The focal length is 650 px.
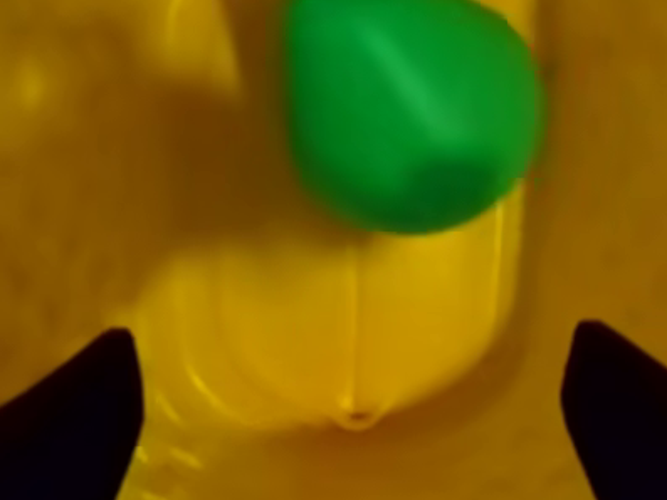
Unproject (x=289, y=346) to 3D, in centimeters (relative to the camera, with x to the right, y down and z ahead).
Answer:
(-1.5, 3.4, 22.9)

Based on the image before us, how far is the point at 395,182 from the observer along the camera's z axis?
5.73 inches

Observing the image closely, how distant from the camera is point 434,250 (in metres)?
0.222

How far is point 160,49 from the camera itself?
18.4 centimetres

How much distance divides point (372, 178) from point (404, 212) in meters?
0.012

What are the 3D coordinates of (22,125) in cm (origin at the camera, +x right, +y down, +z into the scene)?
(-7.0, -2.8, 13.2)

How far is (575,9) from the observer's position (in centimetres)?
18.4

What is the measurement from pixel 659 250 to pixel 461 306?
0.079m

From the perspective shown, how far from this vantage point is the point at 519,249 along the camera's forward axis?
0.726ft

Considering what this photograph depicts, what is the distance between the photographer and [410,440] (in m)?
0.238

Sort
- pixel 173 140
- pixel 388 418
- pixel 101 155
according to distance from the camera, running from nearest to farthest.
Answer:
pixel 101 155
pixel 173 140
pixel 388 418

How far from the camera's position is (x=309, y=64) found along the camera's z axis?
14.2cm

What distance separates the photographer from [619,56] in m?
0.172

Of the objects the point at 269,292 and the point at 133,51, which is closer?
the point at 133,51

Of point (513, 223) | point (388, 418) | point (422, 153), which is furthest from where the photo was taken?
point (388, 418)

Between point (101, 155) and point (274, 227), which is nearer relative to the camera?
point (101, 155)

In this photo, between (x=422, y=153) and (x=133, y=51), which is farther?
(x=133, y=51)

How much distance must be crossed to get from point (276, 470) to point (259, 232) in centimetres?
8.5

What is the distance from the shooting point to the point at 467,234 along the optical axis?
0.723ft

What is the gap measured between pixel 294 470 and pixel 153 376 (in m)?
0.060

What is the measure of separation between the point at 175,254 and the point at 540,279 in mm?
125

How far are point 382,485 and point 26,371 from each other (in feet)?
0.439

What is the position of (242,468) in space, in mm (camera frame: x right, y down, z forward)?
(-32, 77, 218)
